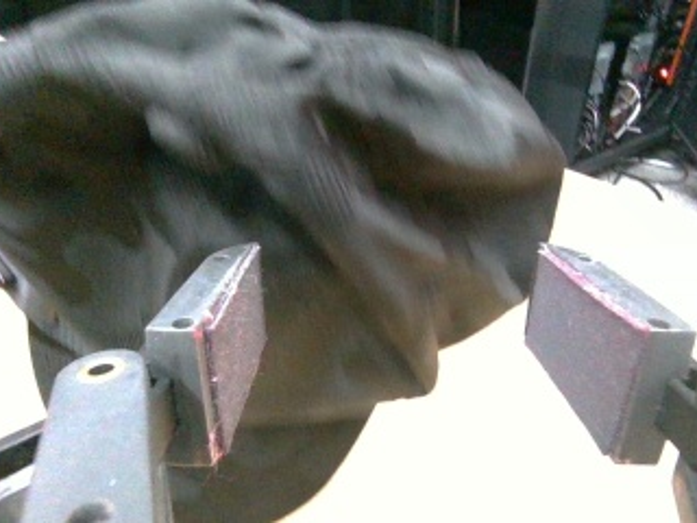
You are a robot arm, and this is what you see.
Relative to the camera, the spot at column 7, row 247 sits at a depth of 16 cm.
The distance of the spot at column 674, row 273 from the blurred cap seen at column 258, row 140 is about 37 cm.
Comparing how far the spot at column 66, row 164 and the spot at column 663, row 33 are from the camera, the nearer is the spot at column 66, row 164.
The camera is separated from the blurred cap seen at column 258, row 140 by 13 cm.
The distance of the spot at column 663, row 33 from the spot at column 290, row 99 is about 193 cm.
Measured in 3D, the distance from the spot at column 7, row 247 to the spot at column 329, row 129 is 12 cm.
